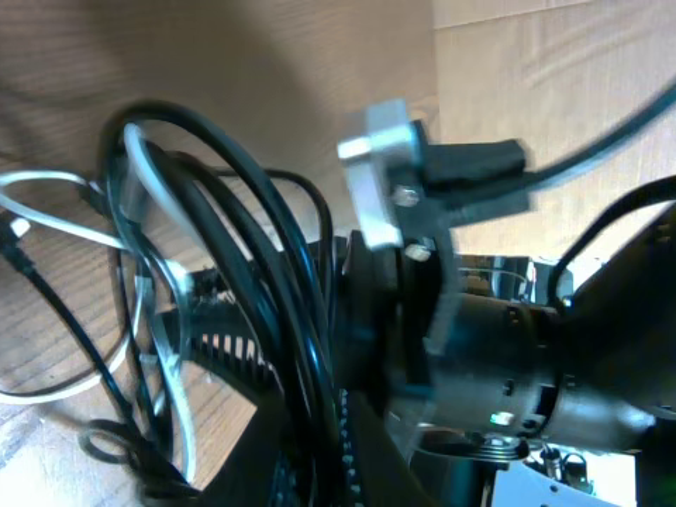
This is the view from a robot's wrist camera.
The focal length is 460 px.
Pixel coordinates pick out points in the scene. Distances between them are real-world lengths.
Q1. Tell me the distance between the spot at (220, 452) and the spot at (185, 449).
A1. 43 millimetres

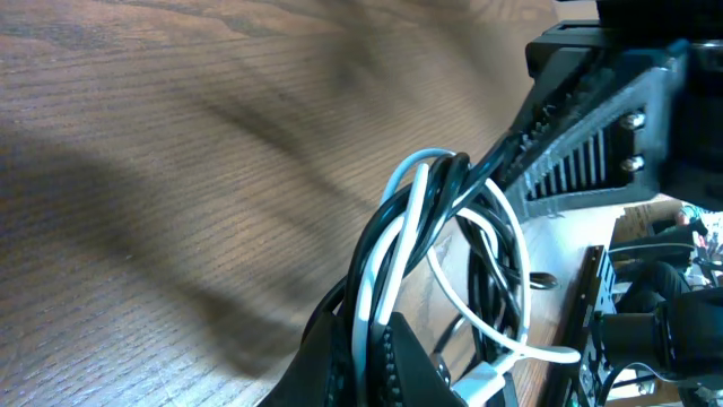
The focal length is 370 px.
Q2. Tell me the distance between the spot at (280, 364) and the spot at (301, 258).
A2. 54 millimetres

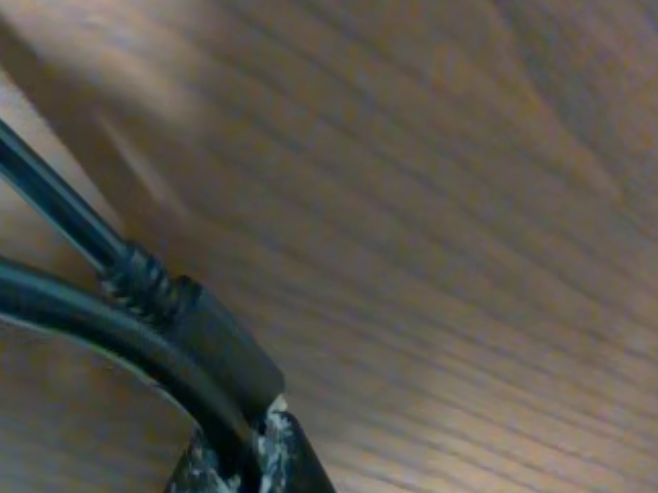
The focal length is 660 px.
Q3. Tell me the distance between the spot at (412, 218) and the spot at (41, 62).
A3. 56 millimetres

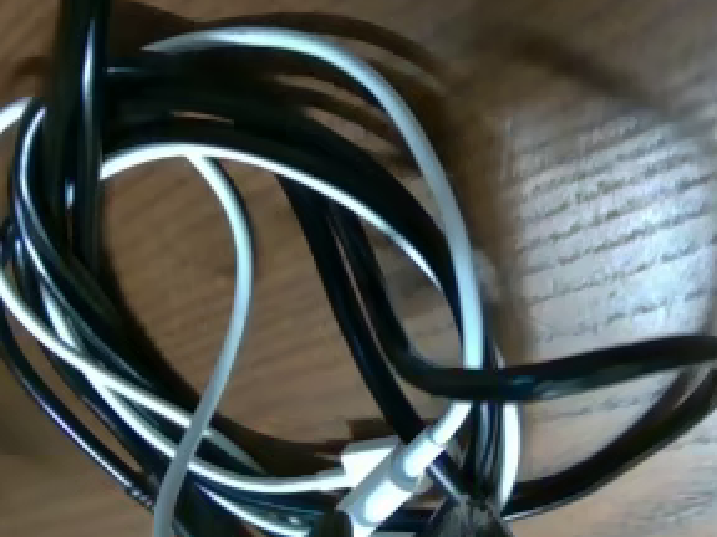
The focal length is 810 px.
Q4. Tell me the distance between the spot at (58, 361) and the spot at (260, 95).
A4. 80 millimetres

